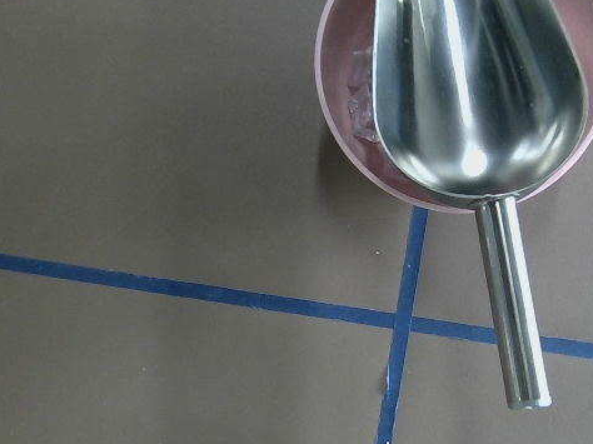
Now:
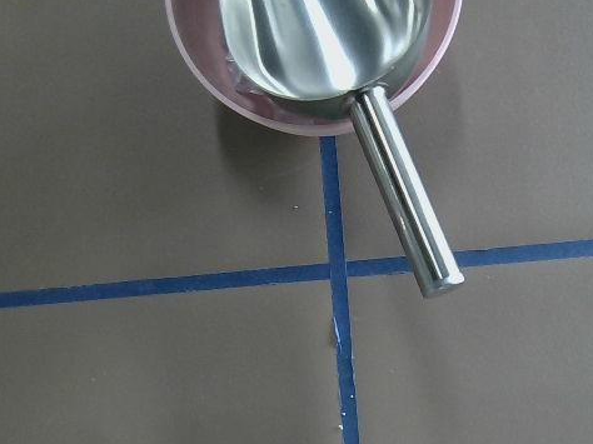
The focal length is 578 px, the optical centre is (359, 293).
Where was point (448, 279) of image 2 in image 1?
[538, 401]
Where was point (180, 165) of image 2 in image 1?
[274, 184]
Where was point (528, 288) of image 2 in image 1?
[576, 382]
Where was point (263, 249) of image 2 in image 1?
[335, 285]
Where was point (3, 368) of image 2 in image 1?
[56, 338]
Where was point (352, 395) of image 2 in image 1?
[388, 442]
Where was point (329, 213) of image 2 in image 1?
[407, 266]
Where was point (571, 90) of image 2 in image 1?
out of view
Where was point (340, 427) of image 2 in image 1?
out of view
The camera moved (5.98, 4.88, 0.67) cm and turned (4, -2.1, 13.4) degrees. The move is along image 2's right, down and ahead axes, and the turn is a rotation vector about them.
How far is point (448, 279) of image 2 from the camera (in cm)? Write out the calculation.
In image 1: (538, 401)
Lens distortion: small
With the camera's turn undone = (538, 401) rotated by (-4, 2.1, -13.4) degrees = (589, 396)
Disparity in x = 589 - 448 = 141 px
Pixels from centre = 589 - 359 = 230 px
Depth = (focal length × move right - pixels from centre × move ahead) / disparity = (578 × 5.98 - 230 × 0.67) / 141 = (3456.44 - 154.1) / 141 = 3302.34 / 141 = 23.4 cm
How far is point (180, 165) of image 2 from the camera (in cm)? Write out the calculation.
In image 1: (274, 184)
Lens distortion: small
With the camera's turn undone = (274, 184) rotated by (-4, 2.1, -13.4) degrees = (278, 245)
Disparity in x = 278 - 180 = 98 px
Pixels from centre = 278 - 359 = -81 px
Depth = (focal length × move right - pixels from centre × move ahead) / disparity = (578 × 5.98 - (-81) × 0.67) / 98 = (3456.44 - (-54.27)) / 98 = 3510.71 / 98 = 35.8 cm
